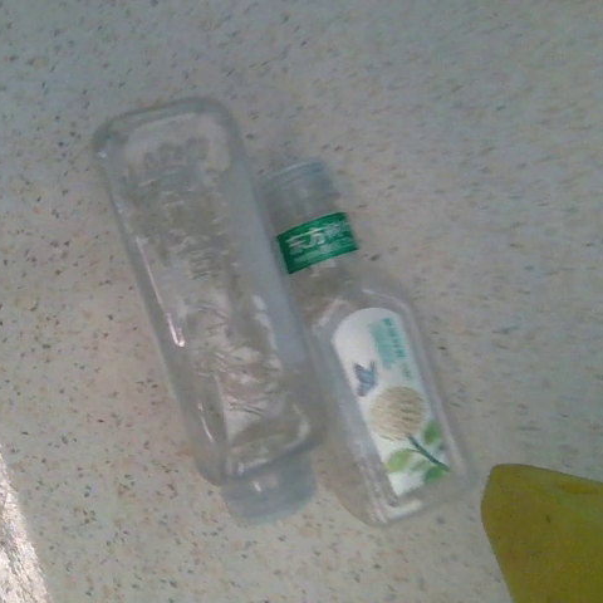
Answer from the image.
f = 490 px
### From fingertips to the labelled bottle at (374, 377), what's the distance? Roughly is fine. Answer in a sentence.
It's 125 mm.

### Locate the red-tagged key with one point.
This image doesn't seem to have a red-tagged key in it.

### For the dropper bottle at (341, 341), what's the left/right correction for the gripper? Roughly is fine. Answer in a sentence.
I can't tell, because I don't see any dropper bottle.

